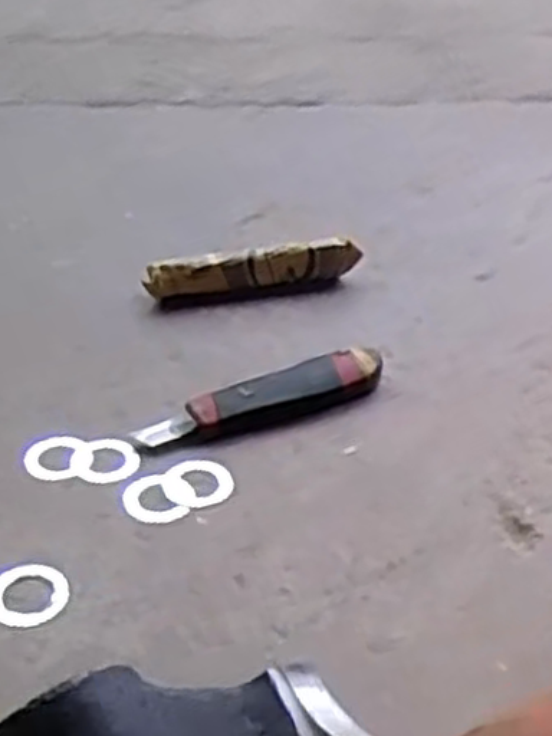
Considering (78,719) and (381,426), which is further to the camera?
(381,426)

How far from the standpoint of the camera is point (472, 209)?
89.3cm

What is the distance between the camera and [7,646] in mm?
479

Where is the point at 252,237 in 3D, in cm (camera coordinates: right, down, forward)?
(-2.0, -11.2, 87.1)

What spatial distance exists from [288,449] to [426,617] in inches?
5.78

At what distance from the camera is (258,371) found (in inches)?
26.35

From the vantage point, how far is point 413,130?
103.6 centimetres

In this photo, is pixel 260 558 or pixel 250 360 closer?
pixel 260 558

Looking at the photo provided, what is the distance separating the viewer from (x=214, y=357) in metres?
0.686

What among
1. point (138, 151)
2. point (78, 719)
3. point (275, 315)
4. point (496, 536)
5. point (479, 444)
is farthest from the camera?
point (138, 151)

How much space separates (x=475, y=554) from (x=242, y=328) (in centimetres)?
25.1

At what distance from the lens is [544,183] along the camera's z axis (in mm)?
941

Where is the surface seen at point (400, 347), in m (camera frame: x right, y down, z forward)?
(0.088, -0.015, 0.714)

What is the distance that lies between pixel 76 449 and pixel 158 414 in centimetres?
6.1

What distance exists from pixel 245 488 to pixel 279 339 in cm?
15.4

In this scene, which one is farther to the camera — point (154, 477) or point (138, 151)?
point (138, 151)

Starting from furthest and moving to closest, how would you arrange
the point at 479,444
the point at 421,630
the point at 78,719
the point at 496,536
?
the point at 479,444 → the point at 496,536 → the point at 421,630 → the point at 78,719

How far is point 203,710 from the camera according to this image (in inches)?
8.91

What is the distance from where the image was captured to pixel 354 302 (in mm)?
768

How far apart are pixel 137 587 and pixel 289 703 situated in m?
0.293

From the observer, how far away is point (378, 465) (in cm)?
60.5

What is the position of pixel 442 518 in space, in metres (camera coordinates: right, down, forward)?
(0.093, 0.084, 0.566)

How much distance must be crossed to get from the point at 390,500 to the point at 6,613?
8.69 inches
